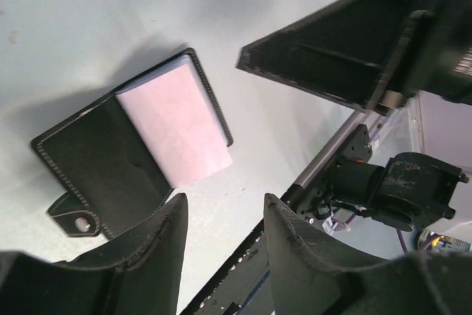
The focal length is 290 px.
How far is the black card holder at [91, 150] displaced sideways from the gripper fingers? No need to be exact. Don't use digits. Left by four inches.
